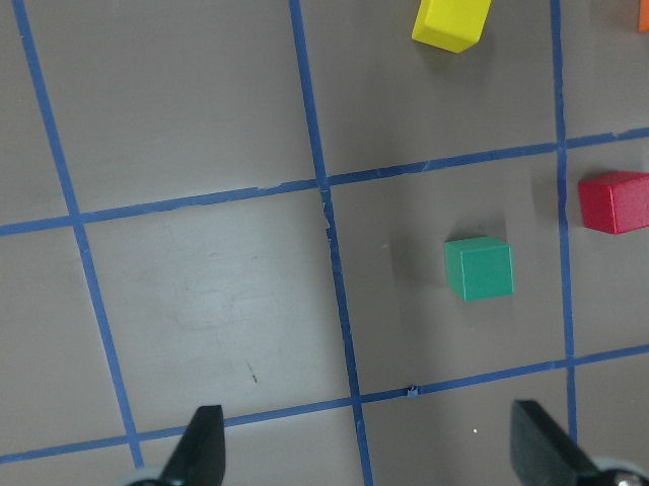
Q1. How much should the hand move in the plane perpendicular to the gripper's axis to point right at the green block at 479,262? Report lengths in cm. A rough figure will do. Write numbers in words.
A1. thirteen centimetres to the right / one centimetre up

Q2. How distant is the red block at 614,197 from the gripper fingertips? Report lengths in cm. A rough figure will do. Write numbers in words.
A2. thirty-nine centimetres

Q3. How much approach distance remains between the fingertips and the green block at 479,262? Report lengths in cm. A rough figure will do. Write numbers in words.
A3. twenty-nine centimetres

